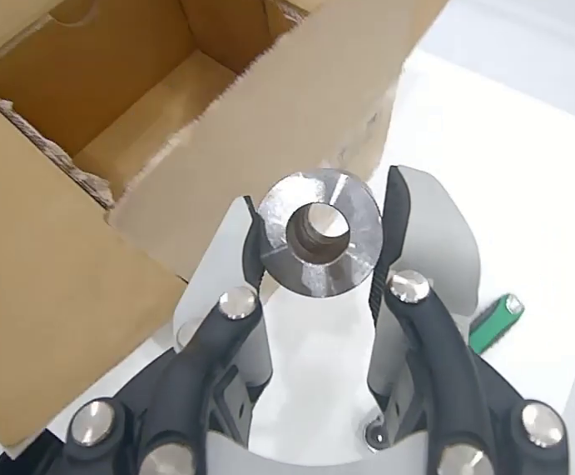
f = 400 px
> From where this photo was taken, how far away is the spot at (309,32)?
0.192 m.
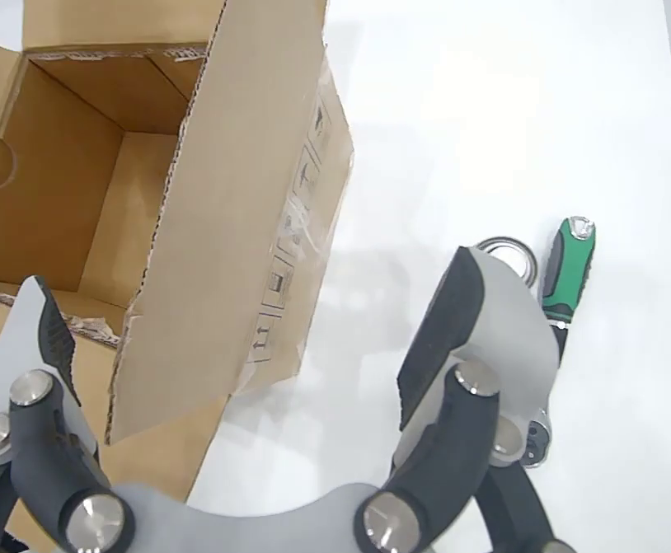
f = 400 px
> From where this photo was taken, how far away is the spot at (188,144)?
0.133 m.
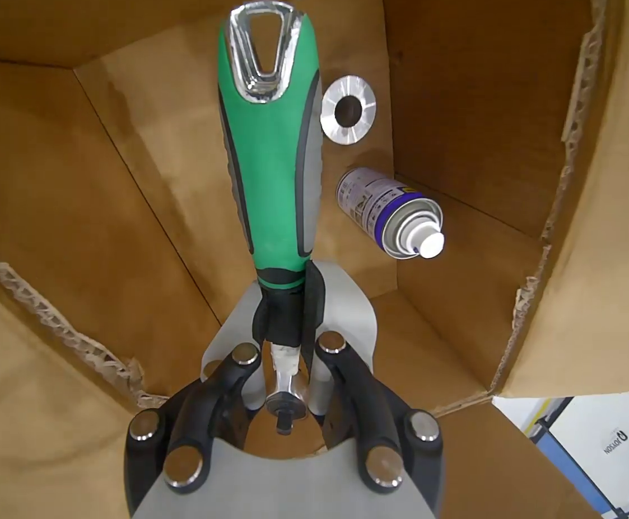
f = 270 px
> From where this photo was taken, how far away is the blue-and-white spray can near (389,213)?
0.182 m.
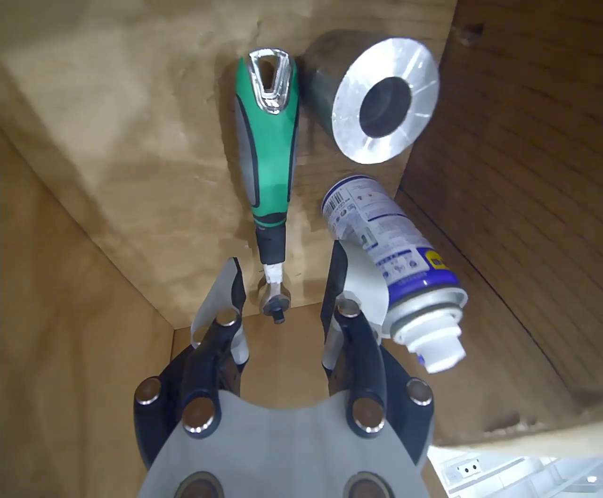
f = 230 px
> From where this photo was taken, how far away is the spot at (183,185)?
0.135 m.
